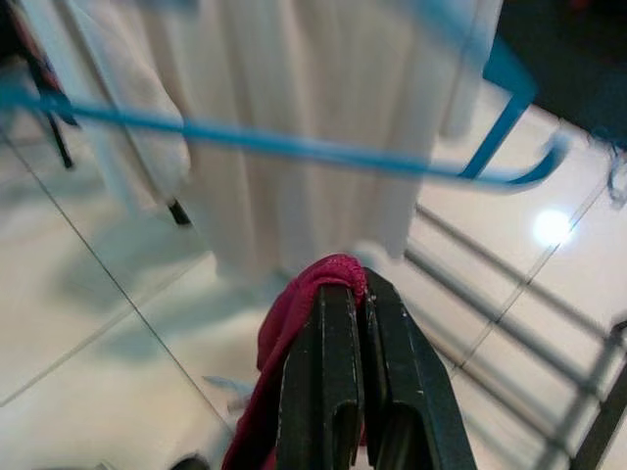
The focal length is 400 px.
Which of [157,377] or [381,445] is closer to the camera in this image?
[381,445]

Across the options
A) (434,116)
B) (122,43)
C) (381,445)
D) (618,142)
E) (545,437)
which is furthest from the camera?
(618,142)

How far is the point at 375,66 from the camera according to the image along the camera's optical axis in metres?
0.401

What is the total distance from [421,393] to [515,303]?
2.770 ft

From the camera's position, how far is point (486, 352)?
0.753 m

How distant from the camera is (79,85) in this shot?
0.325 meters

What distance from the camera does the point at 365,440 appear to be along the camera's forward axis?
71 millimetres

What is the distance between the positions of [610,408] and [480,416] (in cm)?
21.8

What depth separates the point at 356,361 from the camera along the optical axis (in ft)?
0.229

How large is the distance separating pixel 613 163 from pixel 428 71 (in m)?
0.869

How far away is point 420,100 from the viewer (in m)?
0.434

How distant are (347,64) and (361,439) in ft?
1.264

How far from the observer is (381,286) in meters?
0.090

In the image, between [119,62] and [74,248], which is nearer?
[119,62]

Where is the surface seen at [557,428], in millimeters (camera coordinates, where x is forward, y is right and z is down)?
(680, 421, 344)

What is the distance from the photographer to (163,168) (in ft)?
1.302

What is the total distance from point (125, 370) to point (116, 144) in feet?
1.861

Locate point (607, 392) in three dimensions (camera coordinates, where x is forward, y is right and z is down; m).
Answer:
(0.703, 0.524, 0.291)

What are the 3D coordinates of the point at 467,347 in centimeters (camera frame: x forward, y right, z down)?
(75.9, 29.5, 22.7)

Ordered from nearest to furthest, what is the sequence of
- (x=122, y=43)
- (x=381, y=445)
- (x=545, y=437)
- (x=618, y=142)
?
(x=381, y=445)
(x=122, y=43)
(x=545, y=437)
(x=618, y=142)

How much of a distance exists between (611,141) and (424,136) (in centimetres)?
86.9

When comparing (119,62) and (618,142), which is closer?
(119,62)

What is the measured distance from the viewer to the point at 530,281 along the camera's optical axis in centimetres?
82.9
